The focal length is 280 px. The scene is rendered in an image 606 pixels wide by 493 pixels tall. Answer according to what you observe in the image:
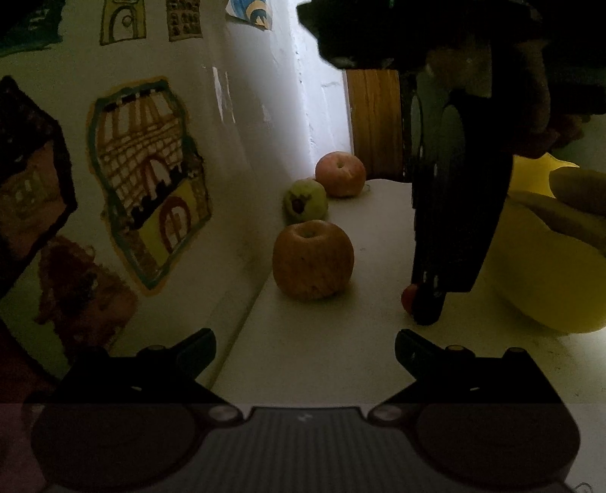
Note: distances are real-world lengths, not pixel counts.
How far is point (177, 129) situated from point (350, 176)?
0.249 m

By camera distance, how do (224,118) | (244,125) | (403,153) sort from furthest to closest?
(403,153)
(244,125)
(224,118)

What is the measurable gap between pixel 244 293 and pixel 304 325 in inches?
2.19

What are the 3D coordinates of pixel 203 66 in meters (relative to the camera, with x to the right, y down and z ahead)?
(-0.069, -0.133, 0.147)

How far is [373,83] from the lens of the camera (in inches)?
13.09

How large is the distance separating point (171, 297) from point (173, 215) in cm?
4.5

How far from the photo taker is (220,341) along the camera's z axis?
18.9 centimetres

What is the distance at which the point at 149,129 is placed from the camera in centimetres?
11.5

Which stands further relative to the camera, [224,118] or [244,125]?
[244,125]

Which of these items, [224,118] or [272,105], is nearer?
[224,118]

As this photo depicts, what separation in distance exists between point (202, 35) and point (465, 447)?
0.241m

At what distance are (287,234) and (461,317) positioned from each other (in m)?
0.152

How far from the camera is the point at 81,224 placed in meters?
0.084

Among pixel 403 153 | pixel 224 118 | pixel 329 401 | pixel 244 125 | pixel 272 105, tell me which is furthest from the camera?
pixel 403 153

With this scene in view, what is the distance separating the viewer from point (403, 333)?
133mm

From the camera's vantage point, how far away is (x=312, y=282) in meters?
0.204

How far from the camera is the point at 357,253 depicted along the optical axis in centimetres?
27.4

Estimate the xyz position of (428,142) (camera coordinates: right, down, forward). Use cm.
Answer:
(6.8, -6.7, 13.4)

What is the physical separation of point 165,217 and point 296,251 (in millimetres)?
98

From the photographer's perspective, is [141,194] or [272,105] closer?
[141,194]

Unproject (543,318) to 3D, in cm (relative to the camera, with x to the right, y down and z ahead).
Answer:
(16.3, 3.8, 13.7)

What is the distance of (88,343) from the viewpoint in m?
0.085

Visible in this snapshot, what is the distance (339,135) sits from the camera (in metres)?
0.396
